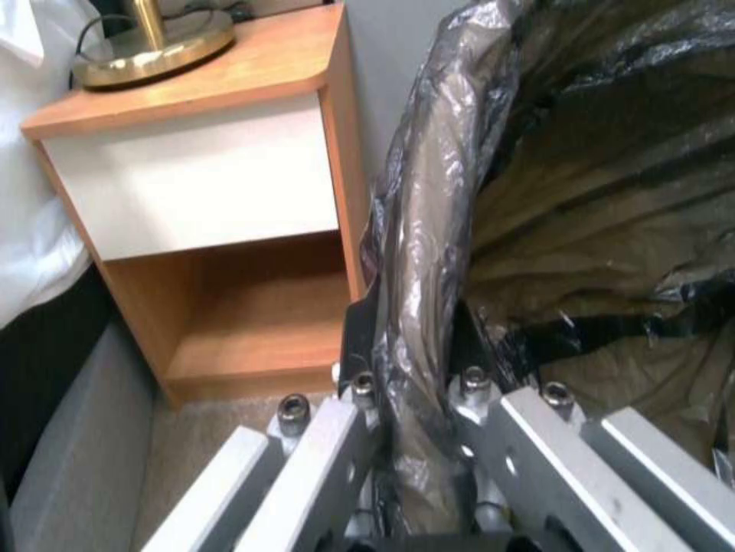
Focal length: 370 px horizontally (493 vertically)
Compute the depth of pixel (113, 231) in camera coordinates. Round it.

About 0.53 m

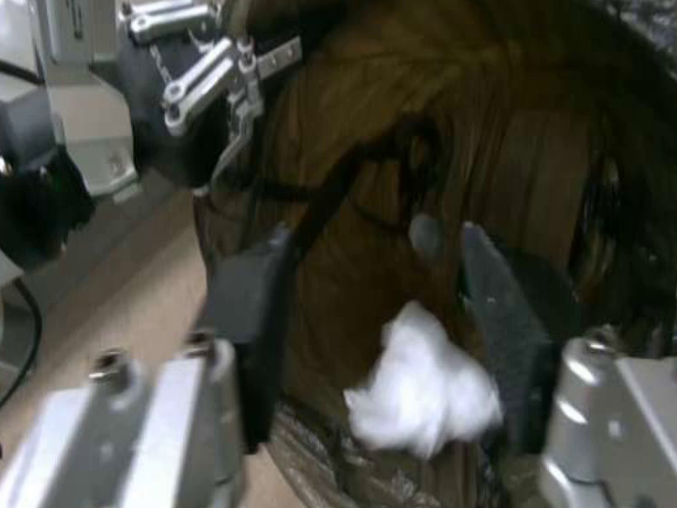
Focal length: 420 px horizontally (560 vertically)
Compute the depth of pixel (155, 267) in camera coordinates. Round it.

About 0.87 m

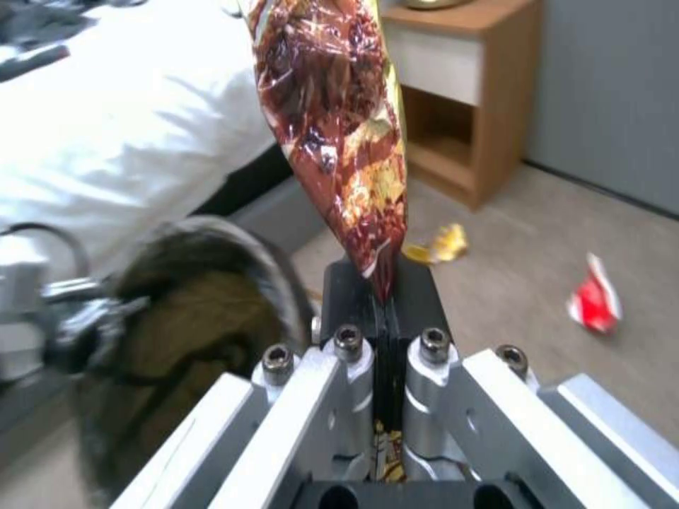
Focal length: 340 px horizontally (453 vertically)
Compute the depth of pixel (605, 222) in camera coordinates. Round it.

About 1.06 m

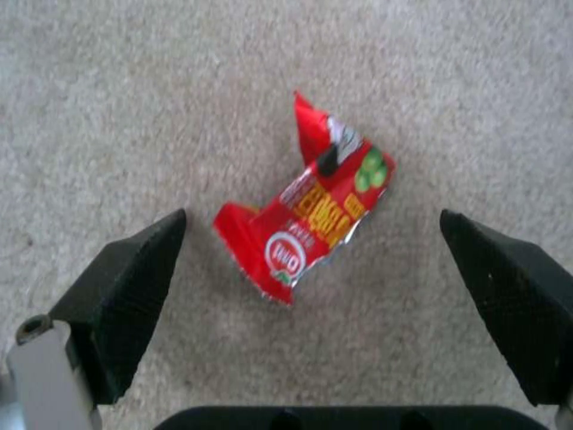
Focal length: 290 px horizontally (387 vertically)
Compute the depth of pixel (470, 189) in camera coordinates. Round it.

About 0.15 m

